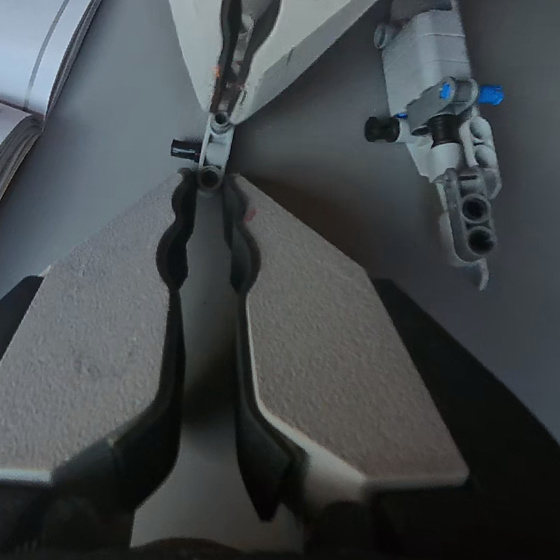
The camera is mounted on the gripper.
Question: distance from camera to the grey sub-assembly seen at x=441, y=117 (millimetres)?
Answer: About 145 millimetres.

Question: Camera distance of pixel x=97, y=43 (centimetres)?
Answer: About 15.0 centimetres.

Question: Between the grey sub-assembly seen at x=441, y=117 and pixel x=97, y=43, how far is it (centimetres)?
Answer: About 10.3 centimetres.

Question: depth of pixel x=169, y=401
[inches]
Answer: About 2.9 inches.

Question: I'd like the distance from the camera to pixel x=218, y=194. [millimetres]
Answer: About 152 millimetres.

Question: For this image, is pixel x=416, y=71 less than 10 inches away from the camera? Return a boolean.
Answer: True

